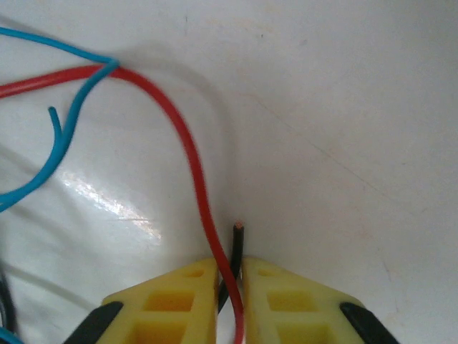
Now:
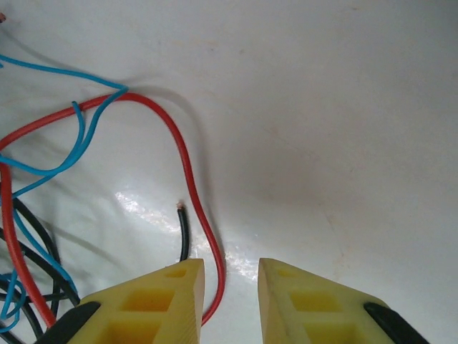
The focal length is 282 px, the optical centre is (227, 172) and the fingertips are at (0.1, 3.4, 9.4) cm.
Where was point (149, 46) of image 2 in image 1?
[170, 19]
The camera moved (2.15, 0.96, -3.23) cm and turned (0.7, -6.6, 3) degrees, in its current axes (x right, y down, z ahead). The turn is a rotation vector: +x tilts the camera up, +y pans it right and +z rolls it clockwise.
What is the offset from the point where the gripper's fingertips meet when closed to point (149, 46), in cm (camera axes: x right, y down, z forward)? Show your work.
Match in image 1: (170, 19)
Lens distortion: small
With the camera's turn undone = (170, 19) rotated by (-0.7, 6.6, -3) degrees = (196, 28)
Parallax in x = 196 − 149 = 47 px
Pixels from centre = 196 − 227 = -31 px
Depth = (focal length × move right − pixels from centre × move ahead) ÷ parallax = (282 × 2.15 − (-31) × (-3.23)) ÷ 47 = (606.3 − 100.13) ÷ 47 = 506.17 ÷ 47 = 10.8 cm
Right of the camera = (x − centre x) × depth ÷ focal length = (149 − 227) × 10.8 ÷ 282 = -3.0 cm
Down from the camera = (y − centre y) × depth ÷ focal length = (46 − 172) × 10.8 ÷ 282 = -4.8 cm
Offset = (right, down, depth) − fingertips = (-3.0, -4.8, 10.8) − (0.1, 3.4, 9.4) = (-3.1, -8.2, 1.4) cm
Would closing now pinch that exact spot? no
